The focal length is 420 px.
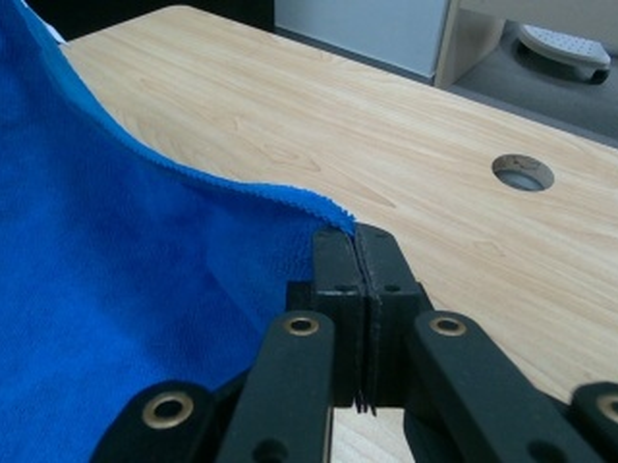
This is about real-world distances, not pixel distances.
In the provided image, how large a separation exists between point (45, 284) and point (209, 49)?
0.37 meters

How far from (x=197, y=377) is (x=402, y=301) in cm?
18.2

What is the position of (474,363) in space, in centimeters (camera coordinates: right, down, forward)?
(2.4, 1.9, 6.0)

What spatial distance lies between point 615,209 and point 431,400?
33.3cm

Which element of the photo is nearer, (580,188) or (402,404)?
(402,404)

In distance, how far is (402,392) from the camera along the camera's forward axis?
0.08m

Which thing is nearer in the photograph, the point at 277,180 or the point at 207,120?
the point at 277,180

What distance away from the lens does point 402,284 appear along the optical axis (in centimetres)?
8.0

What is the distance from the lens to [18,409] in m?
0.22

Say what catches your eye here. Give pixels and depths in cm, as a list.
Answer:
- blue cloth (85, 290): 25.6 cm

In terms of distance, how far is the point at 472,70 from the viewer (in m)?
1.69

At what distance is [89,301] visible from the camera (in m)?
0.25

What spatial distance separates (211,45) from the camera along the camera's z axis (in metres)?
0.53

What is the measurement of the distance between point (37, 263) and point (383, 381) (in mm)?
262

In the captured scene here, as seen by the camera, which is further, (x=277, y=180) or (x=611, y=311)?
(x=277, y=180)

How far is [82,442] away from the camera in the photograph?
8.15 inches

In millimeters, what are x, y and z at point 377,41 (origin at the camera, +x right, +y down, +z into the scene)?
(259, -716, 1573)

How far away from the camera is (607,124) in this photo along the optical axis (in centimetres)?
142.0
